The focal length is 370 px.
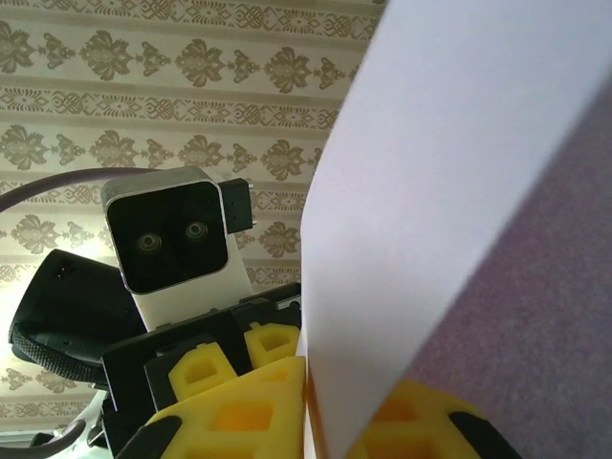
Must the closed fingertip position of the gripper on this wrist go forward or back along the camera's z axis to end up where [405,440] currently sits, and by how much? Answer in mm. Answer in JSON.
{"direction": "back", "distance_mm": 36}

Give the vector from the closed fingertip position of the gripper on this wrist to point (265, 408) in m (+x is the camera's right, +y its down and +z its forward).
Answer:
(-0.009, -0.003, -0.025)

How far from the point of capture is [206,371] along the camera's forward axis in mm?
128

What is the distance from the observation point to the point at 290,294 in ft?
0.606

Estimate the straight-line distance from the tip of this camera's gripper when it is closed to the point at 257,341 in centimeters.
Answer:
5.1

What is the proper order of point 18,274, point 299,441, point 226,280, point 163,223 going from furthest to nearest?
1. point 18,274
2. point 226,280
3. point 163,223
4. point 299,441

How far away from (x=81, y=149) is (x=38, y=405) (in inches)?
17.57

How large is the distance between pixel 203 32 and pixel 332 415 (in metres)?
0.600

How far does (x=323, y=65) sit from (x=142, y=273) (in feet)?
1.688

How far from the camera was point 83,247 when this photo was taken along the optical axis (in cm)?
58.7

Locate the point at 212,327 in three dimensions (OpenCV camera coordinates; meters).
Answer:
(-0.039, 0.040, 0.152)

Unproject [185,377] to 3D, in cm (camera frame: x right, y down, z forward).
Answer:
(-4.1, 4.9, 12.4)

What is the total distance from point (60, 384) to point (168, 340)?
25.62 inches

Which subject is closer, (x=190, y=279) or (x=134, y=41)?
(x=190, y=279)

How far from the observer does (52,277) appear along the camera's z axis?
0.639ft

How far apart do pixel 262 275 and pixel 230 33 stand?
1.275ft

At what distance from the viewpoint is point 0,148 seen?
1.810 feet

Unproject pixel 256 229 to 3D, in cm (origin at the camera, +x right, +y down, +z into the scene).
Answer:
(-8.8, 0.1, 63.5)

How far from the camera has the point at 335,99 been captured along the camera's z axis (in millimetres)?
593

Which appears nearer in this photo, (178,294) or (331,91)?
(178,294)

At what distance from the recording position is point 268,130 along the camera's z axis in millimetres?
594

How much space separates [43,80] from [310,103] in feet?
1.288

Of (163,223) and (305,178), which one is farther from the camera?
(305,178)

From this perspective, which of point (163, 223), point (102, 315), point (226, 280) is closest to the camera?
point (163, 223)

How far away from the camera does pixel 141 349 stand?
0.141m

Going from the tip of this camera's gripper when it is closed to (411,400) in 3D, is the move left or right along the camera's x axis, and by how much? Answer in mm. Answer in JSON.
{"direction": "right", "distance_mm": 17}

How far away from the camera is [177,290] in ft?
0.525
